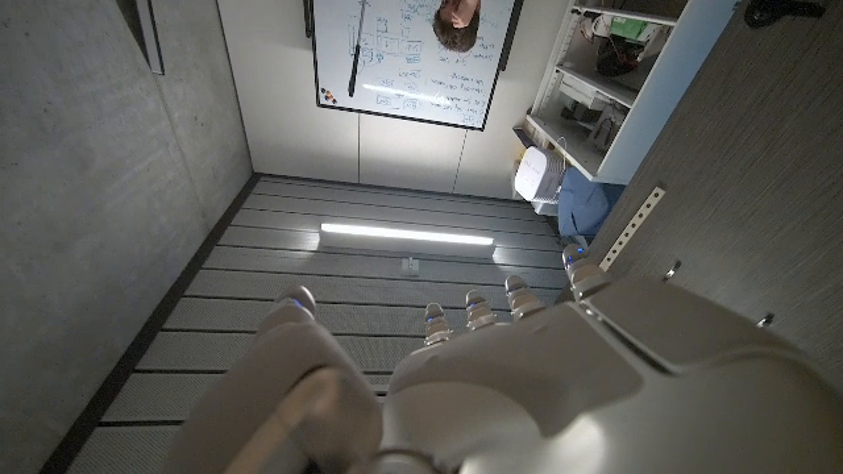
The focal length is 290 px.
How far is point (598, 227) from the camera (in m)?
1.737
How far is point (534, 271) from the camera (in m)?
2.211
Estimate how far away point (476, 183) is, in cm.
275.8
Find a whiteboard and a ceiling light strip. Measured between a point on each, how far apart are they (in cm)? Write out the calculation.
Whiteboard: pixel (399, 59), depth ~ 188.1 cm
Ceiling light strip: pixel (405, 236), depth ~ 206.0 cm
Difference across the image ~ 103.7 cm
Depth difference = 206.0 - 188.1 = 17.9 cm
Total distance = sqrt(difference across the image**2 + depth difference**2) = sqrt(103.7**2 + 17.9**2) = 105.2 cm
